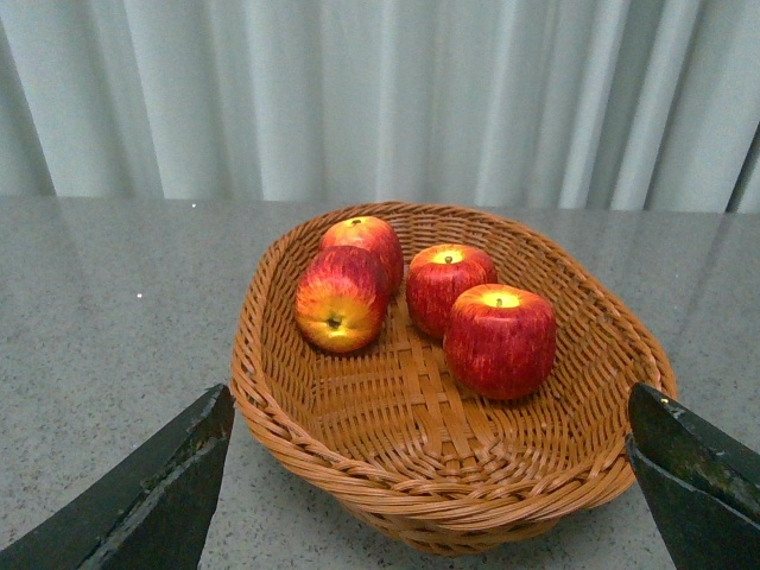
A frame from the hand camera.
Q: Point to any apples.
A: (x=499, y=340)
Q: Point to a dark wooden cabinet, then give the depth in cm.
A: not in frame
